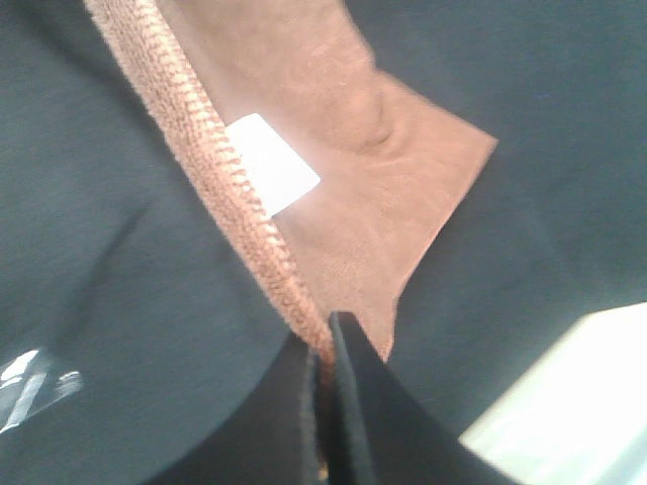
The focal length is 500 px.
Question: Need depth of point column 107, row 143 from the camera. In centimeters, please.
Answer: About 40.4 cm.

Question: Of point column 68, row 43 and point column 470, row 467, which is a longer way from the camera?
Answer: Point column 68, row 43.

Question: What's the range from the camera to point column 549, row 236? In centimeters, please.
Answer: About 48.1 cm.

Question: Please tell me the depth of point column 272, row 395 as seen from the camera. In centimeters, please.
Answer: About 8.3 cm.

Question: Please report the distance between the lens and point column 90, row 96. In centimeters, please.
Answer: About 40.6 cm.

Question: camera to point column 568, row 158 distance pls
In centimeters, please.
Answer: About 50.8 cm.

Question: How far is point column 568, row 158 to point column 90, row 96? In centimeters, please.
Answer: About 44.3 cm.

